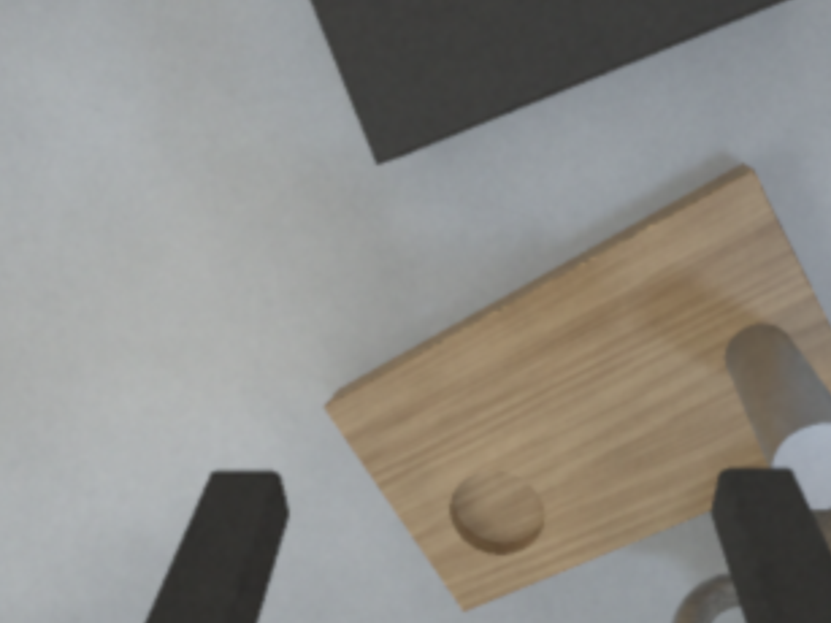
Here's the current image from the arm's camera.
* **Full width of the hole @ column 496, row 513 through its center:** 29 mm
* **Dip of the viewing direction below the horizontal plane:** 69 degrees
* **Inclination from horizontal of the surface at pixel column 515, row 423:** 0 degrees
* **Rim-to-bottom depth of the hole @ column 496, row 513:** 7 mm
